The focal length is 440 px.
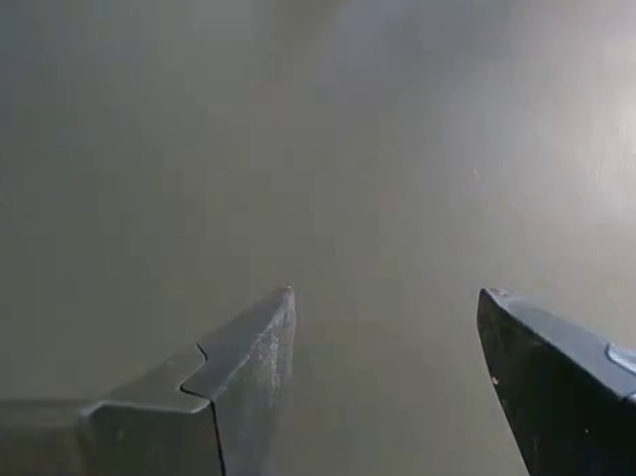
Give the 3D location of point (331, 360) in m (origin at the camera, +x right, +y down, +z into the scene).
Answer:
(0.006, 0.048, 0.171)

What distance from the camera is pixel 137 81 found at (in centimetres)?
20.7

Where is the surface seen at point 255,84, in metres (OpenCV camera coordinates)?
(-0.030, -0.074, 0.216)

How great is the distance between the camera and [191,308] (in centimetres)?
17.2

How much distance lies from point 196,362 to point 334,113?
0.17m

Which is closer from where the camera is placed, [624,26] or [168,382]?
[168,382]

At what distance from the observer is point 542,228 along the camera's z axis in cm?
20.8

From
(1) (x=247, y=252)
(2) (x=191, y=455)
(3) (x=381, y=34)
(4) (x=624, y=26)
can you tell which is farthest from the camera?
(4) (x=624, y=26)

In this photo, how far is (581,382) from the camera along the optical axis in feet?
0.20

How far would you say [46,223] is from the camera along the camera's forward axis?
0.18 m

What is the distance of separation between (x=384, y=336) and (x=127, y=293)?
0.10 meters

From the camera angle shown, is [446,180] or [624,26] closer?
[446,180]

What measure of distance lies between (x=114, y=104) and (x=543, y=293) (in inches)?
8.29

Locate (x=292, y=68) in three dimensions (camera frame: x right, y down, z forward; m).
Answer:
(-0.012, -0.085, 0.223)

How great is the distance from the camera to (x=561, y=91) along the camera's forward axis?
247mm

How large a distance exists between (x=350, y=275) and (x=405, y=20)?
0.16 meters

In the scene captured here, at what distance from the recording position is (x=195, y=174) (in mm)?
193

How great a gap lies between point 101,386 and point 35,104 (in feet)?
0.40

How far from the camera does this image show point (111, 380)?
159 mm

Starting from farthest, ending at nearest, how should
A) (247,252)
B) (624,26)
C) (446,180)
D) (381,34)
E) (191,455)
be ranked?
1. (624,26)
2. (381,34)
3. (446,180)
4. (247,252)
5. (191,455)

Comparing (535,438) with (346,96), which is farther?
(346,96)

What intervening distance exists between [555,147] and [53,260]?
24.2 centimetres

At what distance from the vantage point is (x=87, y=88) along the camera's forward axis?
0.20m
